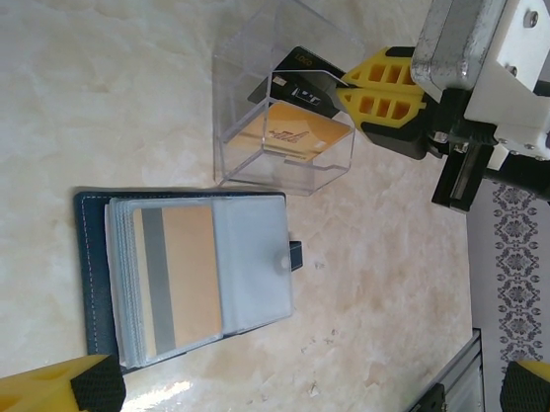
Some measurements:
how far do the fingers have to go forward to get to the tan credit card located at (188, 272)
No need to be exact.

14 cm.

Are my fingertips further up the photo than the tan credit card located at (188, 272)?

No.

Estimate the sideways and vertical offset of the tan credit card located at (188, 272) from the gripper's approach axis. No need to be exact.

Left: 8 cm, down: 5 cm.

